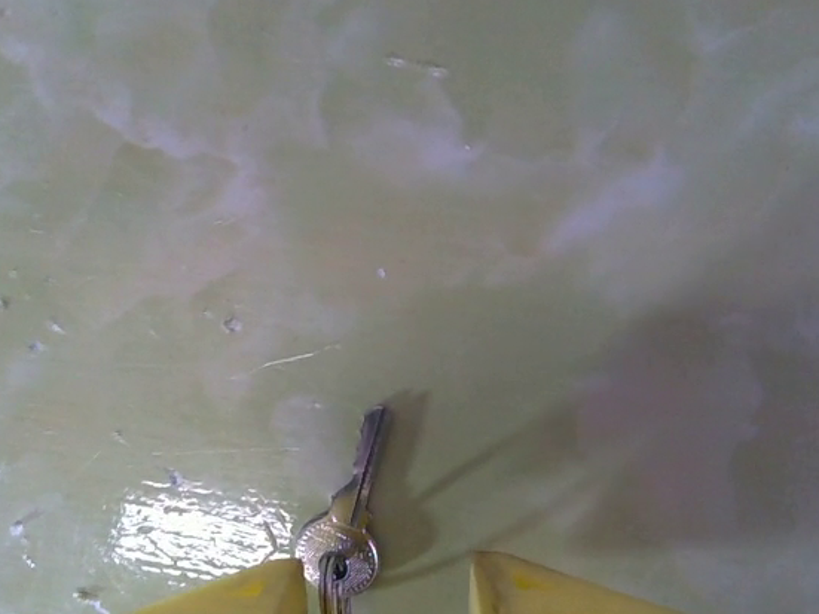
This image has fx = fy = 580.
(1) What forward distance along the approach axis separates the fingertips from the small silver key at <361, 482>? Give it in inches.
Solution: 0.6 in
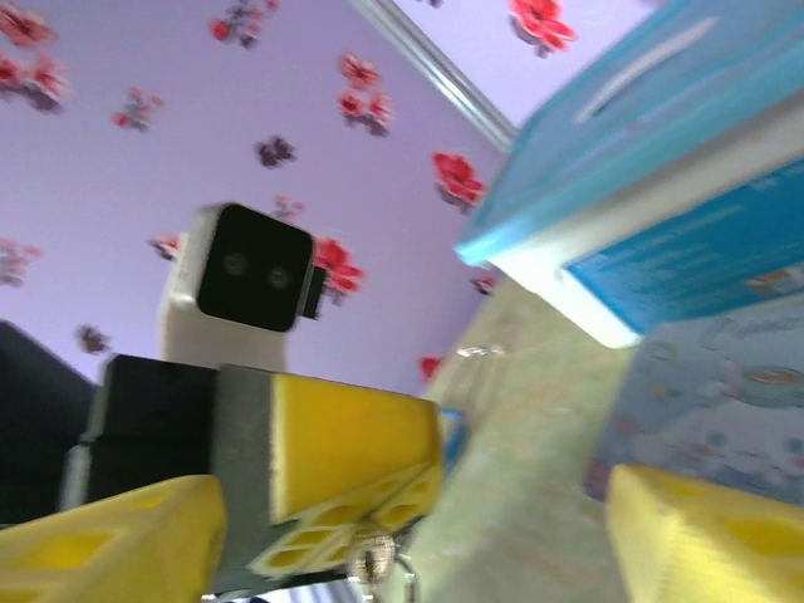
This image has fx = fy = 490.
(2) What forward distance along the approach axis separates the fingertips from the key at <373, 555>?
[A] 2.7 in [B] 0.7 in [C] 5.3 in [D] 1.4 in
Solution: [B] 0.7 in
